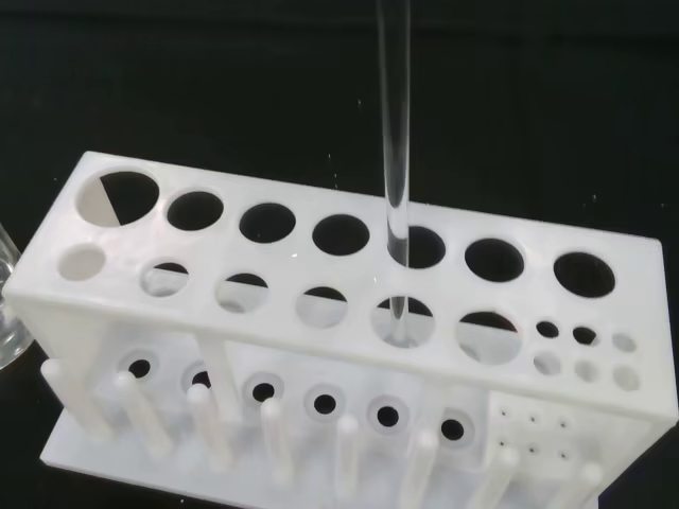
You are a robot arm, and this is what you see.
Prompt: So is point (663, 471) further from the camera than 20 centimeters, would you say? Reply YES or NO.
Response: YES.

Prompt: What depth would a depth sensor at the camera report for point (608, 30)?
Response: 46.2 centimeters.

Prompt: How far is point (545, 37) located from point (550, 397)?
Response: 32.8 centimeters.

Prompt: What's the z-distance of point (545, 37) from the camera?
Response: 45.6 centimeters.

